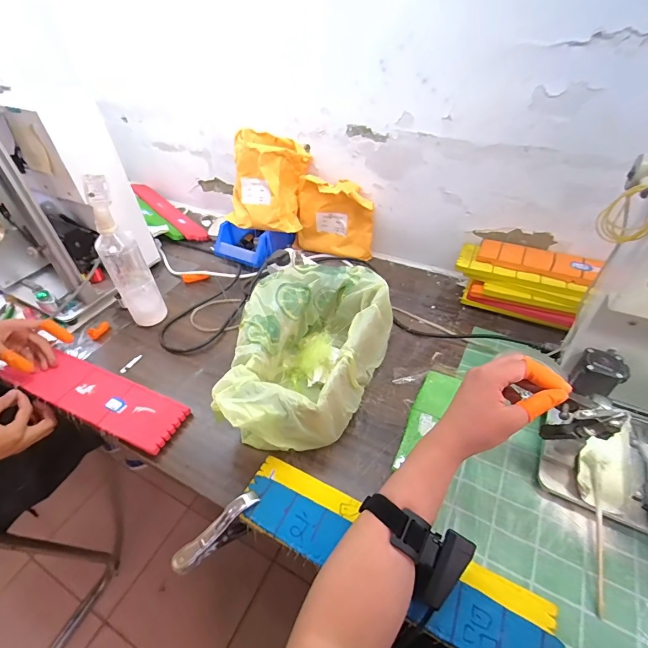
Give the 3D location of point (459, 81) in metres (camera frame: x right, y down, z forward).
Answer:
(0.209, -0.373, 0.566)

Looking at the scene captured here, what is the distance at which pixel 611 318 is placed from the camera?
0.444 m

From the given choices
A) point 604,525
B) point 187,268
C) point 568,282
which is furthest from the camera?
point 187,268

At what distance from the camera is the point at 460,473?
479 millimetres

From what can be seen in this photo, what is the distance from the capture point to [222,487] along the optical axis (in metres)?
0.476

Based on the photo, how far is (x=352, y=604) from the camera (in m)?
0.319

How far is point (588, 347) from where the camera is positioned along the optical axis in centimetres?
48.6

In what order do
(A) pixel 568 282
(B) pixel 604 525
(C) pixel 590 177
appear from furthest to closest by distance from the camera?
(A) pixel 568 282 > (C) pixel 590 177 > (B) pixel 604 525

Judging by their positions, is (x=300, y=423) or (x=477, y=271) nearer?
(x=300, y=423)

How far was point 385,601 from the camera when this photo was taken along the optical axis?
0.324 m

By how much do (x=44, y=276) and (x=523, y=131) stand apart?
0.949 m

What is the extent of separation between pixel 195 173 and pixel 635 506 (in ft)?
3.436

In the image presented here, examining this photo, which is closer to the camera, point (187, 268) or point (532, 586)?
point (532, 586)

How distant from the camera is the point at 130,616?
0.927 metres

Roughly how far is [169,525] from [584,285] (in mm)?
1152

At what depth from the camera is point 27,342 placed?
62.5 cm

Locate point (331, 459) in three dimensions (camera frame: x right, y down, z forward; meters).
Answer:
(0.011, 0.184, 0.502)

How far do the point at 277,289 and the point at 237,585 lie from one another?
0.861 meters

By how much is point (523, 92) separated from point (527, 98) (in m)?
0.011

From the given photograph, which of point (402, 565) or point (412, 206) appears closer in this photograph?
point (402, 565)

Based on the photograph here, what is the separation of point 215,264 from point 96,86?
0.547 meters

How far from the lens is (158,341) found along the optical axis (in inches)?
26.23

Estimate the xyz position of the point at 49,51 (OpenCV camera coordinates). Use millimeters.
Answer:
(-659, -655, 887)
